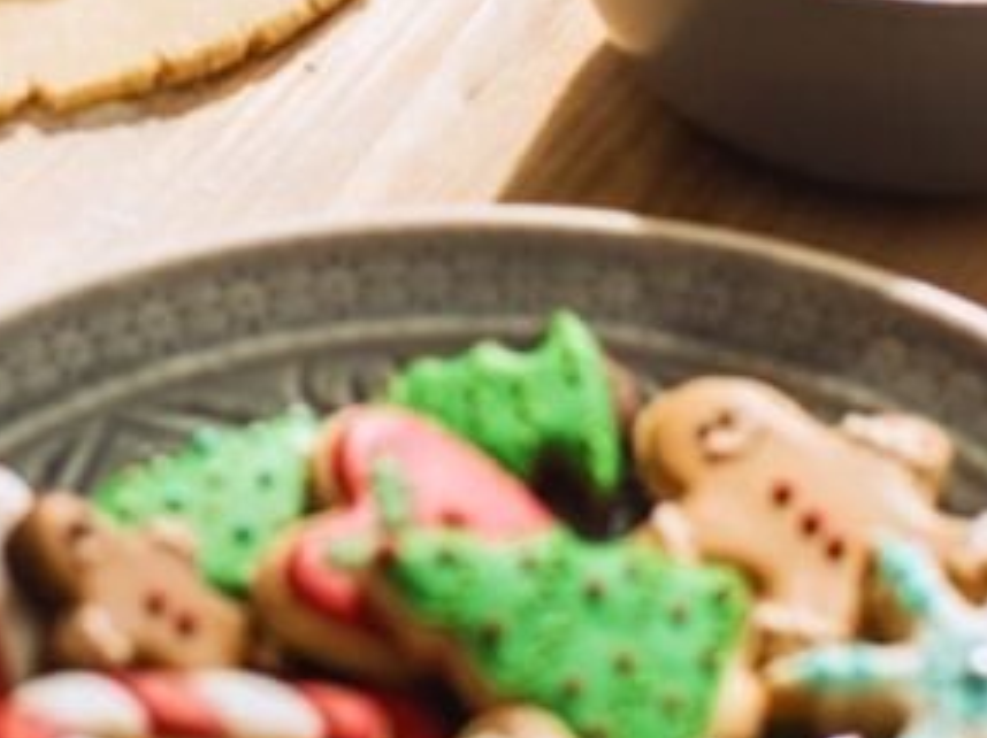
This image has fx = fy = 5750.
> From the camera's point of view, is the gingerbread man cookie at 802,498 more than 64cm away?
Yes
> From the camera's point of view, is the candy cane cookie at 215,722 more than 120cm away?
No
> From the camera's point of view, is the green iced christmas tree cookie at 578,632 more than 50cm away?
Yes
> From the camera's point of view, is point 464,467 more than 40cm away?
Yes
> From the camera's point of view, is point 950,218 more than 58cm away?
Yes
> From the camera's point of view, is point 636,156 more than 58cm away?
Yes
